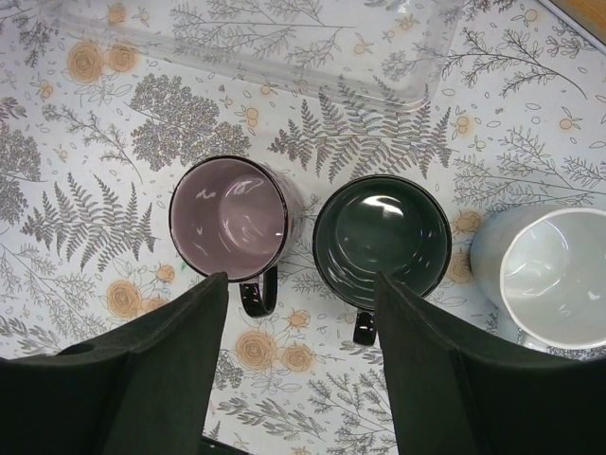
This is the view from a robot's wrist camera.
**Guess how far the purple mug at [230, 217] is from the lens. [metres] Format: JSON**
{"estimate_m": 0.343}

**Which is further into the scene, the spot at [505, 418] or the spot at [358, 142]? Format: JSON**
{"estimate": "spot at [358, 142]"}

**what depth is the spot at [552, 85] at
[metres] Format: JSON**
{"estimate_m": 0.293}

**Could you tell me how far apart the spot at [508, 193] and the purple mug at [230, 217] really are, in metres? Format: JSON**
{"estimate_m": 0.241}

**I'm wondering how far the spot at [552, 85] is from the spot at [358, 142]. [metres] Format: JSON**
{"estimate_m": 0.158}

